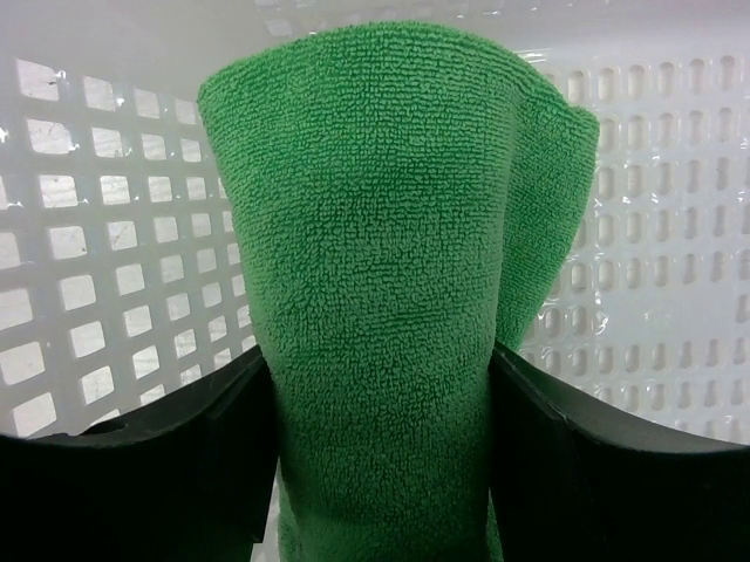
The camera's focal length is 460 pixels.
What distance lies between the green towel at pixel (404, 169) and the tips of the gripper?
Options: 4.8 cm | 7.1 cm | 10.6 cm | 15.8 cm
7.1 cm
